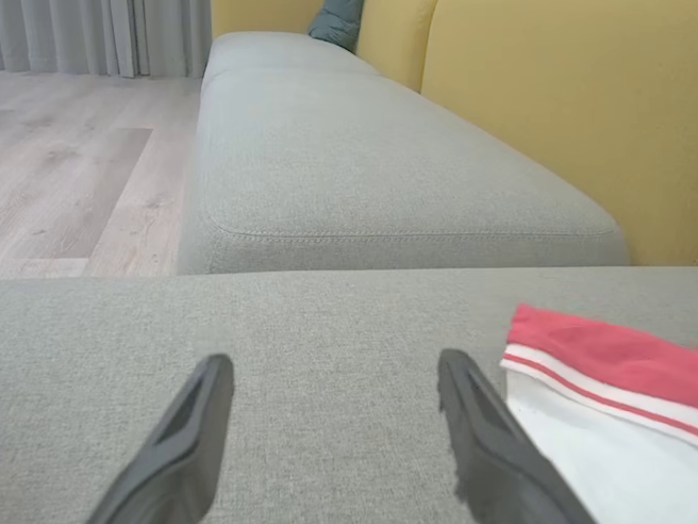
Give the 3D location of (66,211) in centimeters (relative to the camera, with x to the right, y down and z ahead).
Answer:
(-76.2, -13.7, 139.3)

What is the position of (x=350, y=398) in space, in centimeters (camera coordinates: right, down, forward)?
(0.1, 7.1, 26.5)

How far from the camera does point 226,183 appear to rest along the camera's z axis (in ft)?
2.15

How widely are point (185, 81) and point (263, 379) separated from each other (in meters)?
3.44

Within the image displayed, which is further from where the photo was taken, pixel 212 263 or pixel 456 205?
pixel 456 205

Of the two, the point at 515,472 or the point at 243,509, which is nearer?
the point at 515,472

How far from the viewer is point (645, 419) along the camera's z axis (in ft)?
0.83

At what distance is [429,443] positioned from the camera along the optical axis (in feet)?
0.79

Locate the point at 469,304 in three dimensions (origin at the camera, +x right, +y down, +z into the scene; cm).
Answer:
(8.6, 3.0, 37.2)

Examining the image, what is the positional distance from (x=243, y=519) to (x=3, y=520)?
0.10m

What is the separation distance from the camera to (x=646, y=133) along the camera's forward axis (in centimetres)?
71.7

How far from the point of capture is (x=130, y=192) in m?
1.57

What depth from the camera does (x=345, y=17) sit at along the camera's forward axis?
7.477ft

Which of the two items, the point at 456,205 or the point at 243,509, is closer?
the point at 243,509

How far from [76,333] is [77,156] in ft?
5.81

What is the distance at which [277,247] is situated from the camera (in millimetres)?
564

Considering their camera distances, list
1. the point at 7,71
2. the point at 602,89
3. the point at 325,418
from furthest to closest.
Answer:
the point at 7,71, the point at 602,89, the point at 325,418

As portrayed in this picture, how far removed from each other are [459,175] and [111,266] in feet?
2.64

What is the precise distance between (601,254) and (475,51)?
752 millimetres

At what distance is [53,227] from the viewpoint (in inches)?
51.22

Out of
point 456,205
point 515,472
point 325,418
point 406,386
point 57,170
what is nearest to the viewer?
point 515,472

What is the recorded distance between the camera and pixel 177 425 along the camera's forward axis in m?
0.08

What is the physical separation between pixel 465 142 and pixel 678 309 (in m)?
0.55
